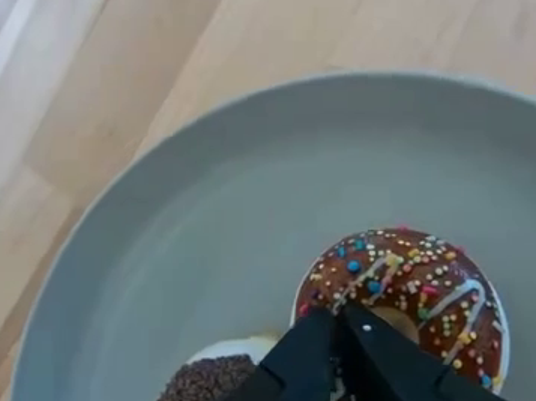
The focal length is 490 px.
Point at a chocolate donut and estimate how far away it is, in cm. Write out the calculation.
Pixel: (394, 269)
Opposite edges: (314, 261), (507, 329)
Size in pixels = √((507 - 314)² + (329 - 261)²) = 205 px
Physical size ≈ 4.6 cm
Distance = focal length · physical size / size in pixels = 490 · 4.6 / 205 = 11.0 cm
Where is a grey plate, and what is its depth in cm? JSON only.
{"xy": [337, 155], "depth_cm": 13.3}
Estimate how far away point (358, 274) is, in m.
0.11
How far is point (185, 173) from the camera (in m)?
0.14
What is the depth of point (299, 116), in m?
0.13
